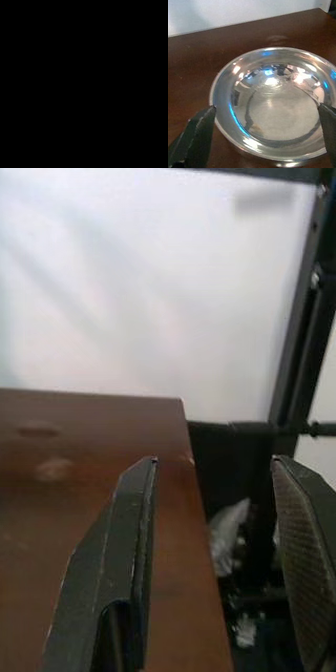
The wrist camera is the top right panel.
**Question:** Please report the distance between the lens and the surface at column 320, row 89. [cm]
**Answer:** Around 21.9 centimeters.

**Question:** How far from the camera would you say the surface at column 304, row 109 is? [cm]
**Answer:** Approximately 22.9 centimeters.

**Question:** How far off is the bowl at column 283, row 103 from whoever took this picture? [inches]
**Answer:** The bowl at column 283, row 103 sits about 9.4 inches away.

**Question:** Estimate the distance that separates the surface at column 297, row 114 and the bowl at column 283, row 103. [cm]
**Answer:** It comes to 2.6 centimeters.

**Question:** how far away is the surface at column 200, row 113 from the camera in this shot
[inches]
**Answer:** I'd estimate 3.7 inches.

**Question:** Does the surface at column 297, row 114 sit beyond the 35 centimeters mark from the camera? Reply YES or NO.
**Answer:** NO

